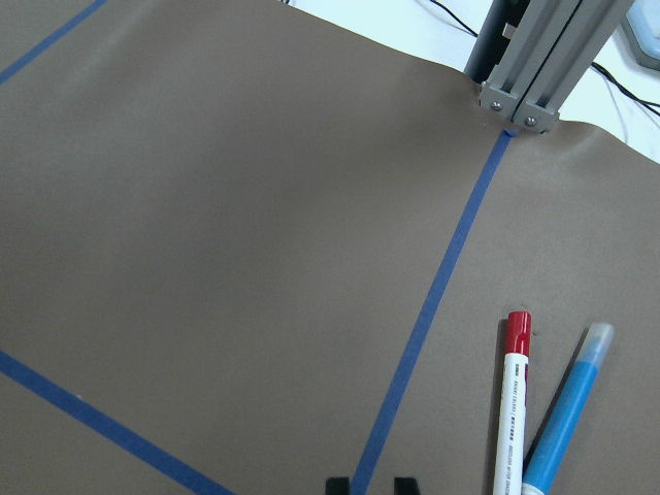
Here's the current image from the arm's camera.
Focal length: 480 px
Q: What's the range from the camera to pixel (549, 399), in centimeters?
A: about 31.6 centimeters
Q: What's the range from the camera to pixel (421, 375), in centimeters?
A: about 31.4 centimeters
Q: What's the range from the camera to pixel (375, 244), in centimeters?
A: about 35.7 centimeters
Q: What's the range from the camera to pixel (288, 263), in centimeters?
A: about 34.3 centimeters
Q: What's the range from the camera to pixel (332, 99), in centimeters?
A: about 42.4 centimeters
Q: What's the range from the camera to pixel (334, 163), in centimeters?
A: about 39.0 centimeters
